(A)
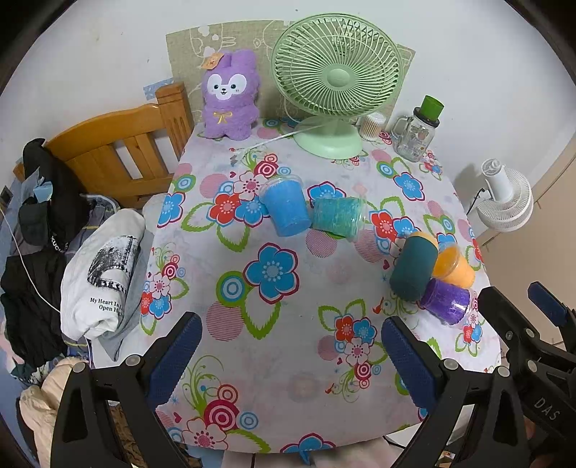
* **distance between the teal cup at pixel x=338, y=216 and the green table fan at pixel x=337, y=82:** 22 centimeters
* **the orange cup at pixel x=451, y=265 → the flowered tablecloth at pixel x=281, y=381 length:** 32 centimeters
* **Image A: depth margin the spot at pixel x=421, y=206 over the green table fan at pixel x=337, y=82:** 16 centimeters
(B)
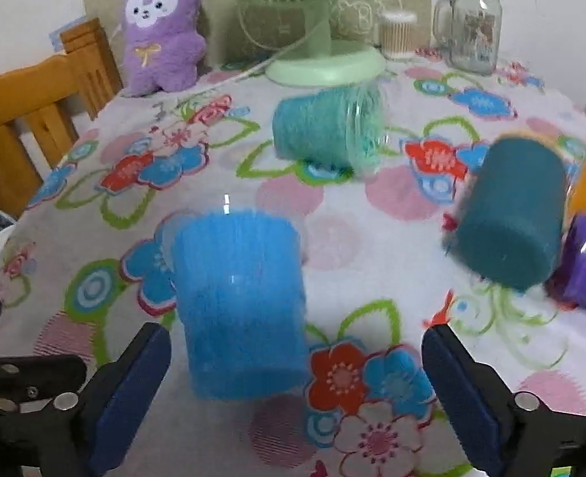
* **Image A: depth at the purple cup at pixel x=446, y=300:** 28 centimeters
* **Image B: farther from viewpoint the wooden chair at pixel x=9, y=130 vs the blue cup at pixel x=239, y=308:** The wooden chair
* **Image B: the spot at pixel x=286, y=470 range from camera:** 13 centimeters
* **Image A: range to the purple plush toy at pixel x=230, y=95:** 38 centimeters
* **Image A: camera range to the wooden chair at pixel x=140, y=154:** 53 centimeters
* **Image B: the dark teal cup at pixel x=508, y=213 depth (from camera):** 16 centimeters
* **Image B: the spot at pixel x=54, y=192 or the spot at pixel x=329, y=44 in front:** The spot at pixel x=54, y=192
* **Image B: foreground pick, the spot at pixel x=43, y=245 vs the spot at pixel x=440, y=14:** The spot at pixel x=43, y=245
